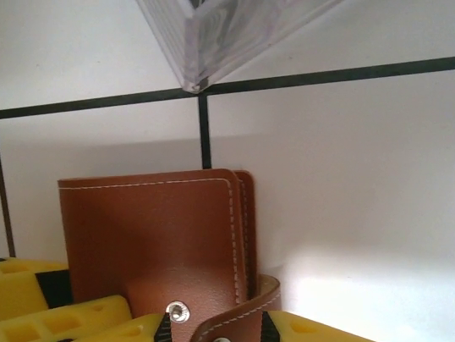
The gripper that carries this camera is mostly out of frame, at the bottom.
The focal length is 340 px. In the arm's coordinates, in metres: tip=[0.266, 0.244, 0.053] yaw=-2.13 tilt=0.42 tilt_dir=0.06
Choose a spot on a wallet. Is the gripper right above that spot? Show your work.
Wallet: at (161, 240)
Where the gripper would land: (218, 325)
Gap right in the image ~ -0.026 m
Gap up in the image ~ 0.019 m
Image right, in the arm's axes = (cos(yaw), sin(yaw)) = (cos(-2.13), sin(-2.13)) = (-0.531, -0.848)
Image up, in the arm's axes = (-sin(yaw), cos(yaw)) = (0.848, -0.531)
Move = gap right * image right + gap up * image up = -0.026 * (-0.531, -0.848) + 0.019 * (0.848, -0.531) = (0.030, 0.012) m
Goal = tip + move = (0.266, 0.244) + (0.030, 0.012) = (0.296, 0.256) m
Length of the move = sqrt(0.030**2 + 0.012**2) = 0.032 m
Lined up (within 0.02 m)? 0.032 >= 0.02, so no
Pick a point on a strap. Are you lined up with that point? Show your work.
Strap: at (238, 325)
Where the gripper would land: (218, 325)
Gap right in the image ~ 0.004 m
Gap up in the image ~ -0.005 m
Image right, in the arm's axes = (cos(yaw), sin(yaw)) = (cos(-2.13), sin(-2.13)) = (-0.531, -0.848)
Image up, in the arm's axes = (-sin(yaw), cos(yaw)) = (0.848, -0.531)
Move = gap right * image right + gap up * image up = 0.004 * (-0.531, -0.848) + (-0.005) * (0.848, -0.531) = (-0.006, -0.001) m
Goal = tip + move = (0.266, 0.244) + (-0.006, -0.001) = (0.260, 0.243) m
Length of the move = sqrt((-0.006)**2 + (-0.001)**2) = 0.006 m
Lined up (within 0.02 m)? 0.006 < 0.02, so yes
